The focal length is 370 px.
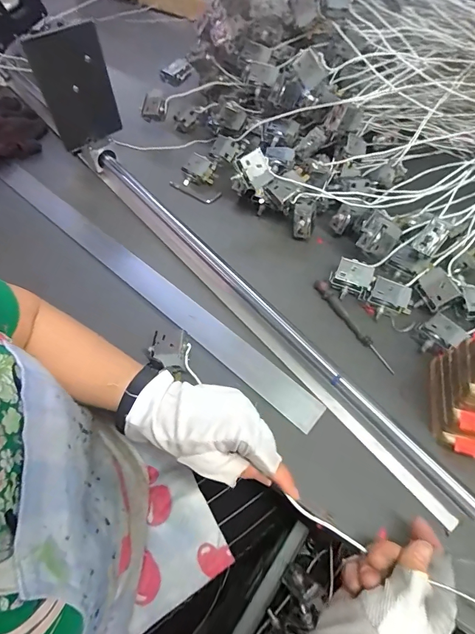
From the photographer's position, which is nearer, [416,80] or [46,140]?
[416,80]

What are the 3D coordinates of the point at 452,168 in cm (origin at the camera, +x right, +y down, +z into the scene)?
(29.4, -20.3, 50.3)

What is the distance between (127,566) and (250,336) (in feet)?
0.872

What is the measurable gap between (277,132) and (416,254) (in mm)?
277

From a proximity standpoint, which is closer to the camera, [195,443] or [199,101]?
[195,443]

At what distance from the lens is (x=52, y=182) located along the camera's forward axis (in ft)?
1.959

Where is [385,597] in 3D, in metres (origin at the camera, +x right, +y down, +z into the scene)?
(0.101, 0.192, 0.257)

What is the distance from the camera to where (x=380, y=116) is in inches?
23.12

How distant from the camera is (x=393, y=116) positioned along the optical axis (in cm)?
58.2

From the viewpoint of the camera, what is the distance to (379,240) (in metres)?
0.460

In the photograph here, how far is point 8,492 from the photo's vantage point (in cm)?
21.7

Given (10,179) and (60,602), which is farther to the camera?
(10,179)

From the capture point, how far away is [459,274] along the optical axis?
1.492 feet

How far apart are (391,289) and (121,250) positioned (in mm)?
360

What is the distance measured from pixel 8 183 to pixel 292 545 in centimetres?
66.7

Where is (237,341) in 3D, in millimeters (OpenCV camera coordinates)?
(0, 28, 434)

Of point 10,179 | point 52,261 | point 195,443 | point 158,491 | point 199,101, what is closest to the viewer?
point 195,443

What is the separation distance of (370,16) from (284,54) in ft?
0.437

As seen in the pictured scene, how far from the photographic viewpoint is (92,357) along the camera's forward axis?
0.363 metres

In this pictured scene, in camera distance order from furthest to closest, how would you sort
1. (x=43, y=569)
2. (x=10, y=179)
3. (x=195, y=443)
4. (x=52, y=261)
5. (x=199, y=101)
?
(x=199, y=101), (x=10, y=179), (x=52, y=261), (x=195, y=443), (x=43, y=569)

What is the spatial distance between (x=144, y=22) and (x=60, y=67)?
641 millimetres

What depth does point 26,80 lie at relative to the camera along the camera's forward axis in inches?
27.73

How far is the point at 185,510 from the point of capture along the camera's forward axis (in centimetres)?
43.9
